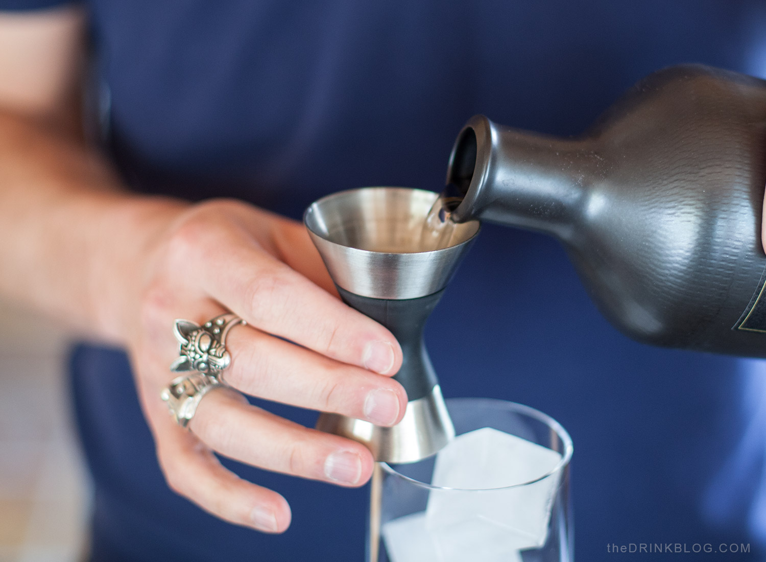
### will need to grip the ice cube at (486, 503), how wide is it
Approximately 0.05 m

### length the stainless steel jigger please
Approximately 0.10 m

### Check whether the width of the silver ring with stone at (204, 344) is under 0.01 m.
No

